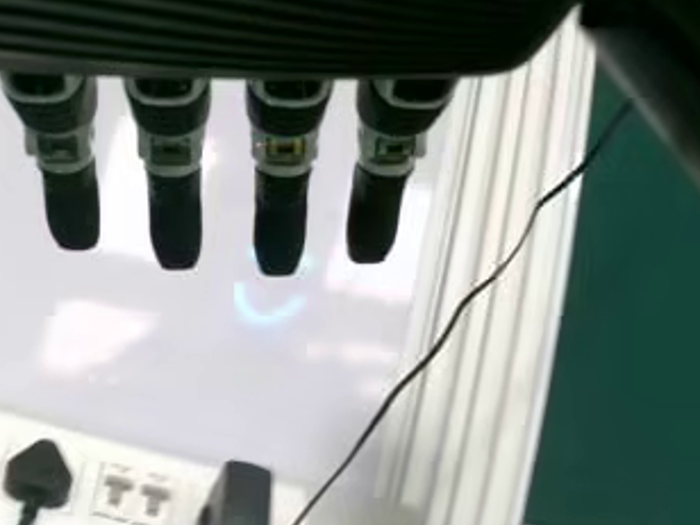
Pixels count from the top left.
Would you say the spot at <221, 489> is behind the spot at <48, 335>, depth-wise, from the camera's view? Return a boolean.
false
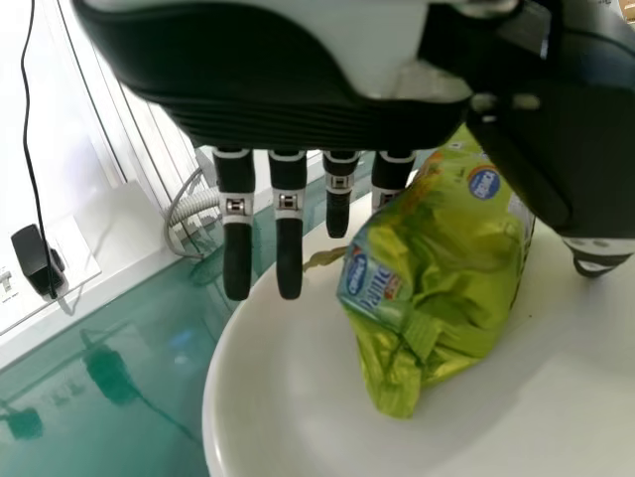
Would you say the spot at <28, 378> is behind the spot at <33, 84>, depth-wise, from the camera's view? Return a boolean.
false
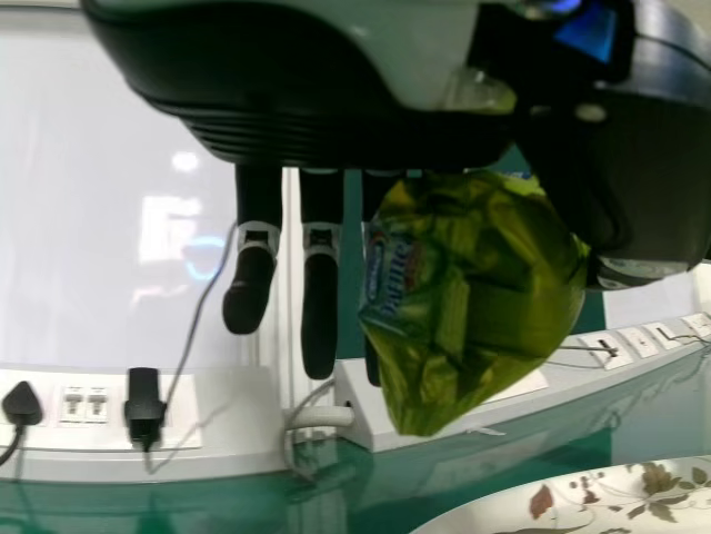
Would you say the spot at <64, 416> is behind the spot at <606, 313>, depth-wise, from the camera's view? Return a boolean.
false
